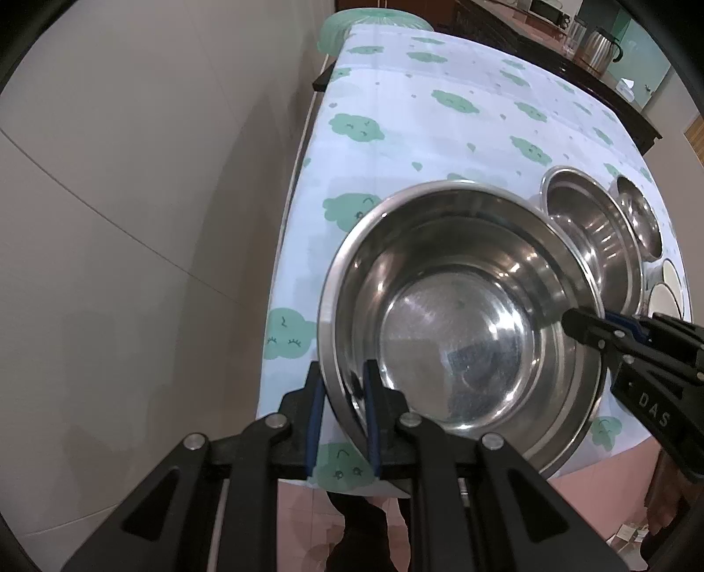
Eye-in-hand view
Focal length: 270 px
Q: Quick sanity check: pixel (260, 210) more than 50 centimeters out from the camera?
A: Yes
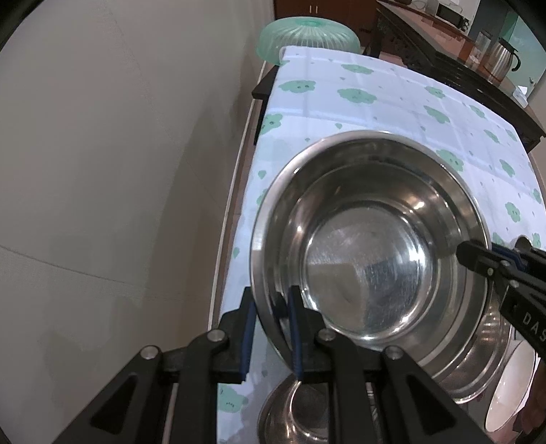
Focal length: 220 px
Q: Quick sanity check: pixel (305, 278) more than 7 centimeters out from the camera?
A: Yes
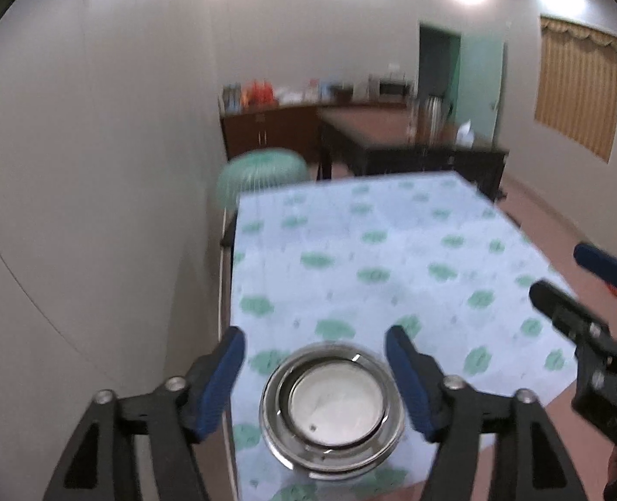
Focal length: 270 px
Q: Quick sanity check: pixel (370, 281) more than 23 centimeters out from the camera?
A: Yes
